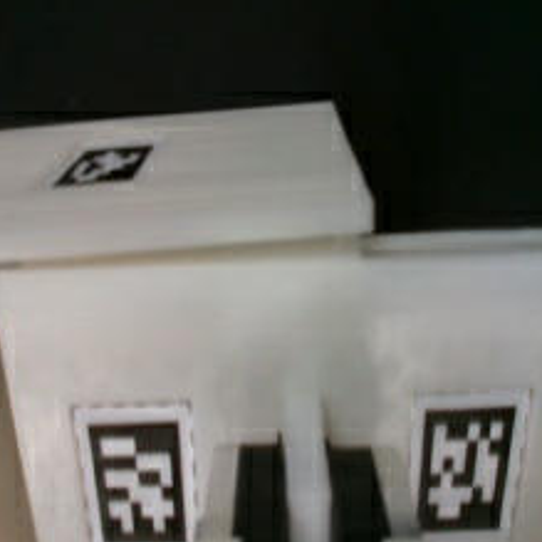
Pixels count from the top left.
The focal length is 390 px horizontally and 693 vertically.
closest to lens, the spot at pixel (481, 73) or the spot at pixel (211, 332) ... The spot at pixel (211, 332)
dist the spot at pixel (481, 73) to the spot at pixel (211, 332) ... 9.5 cm
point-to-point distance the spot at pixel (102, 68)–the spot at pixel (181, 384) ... 6.4 cm
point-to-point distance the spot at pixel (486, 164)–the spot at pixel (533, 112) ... 1.6 cm
